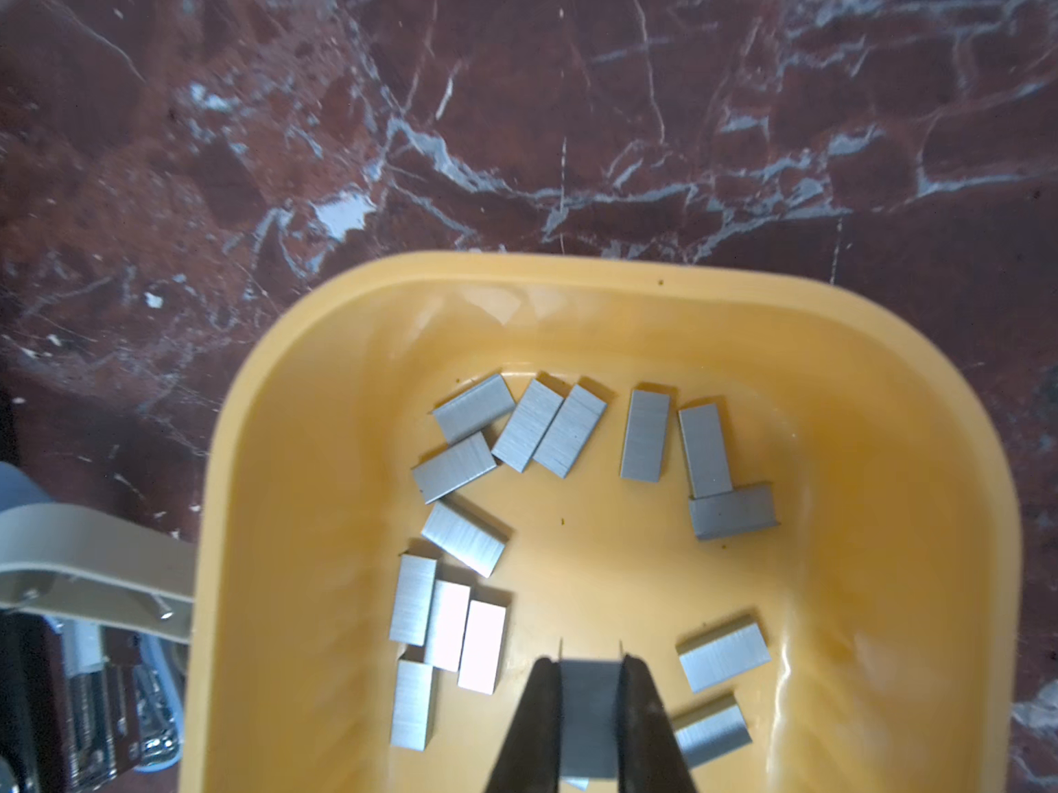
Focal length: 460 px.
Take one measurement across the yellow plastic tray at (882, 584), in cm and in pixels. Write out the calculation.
Real size: about 17.0 cm
Edge pixels: (202, 537), (1019, 537)
Apparent size = 1019 - 202 = 817 px
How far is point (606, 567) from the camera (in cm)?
15.5
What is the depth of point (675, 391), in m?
0.153
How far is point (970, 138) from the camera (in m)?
0.151
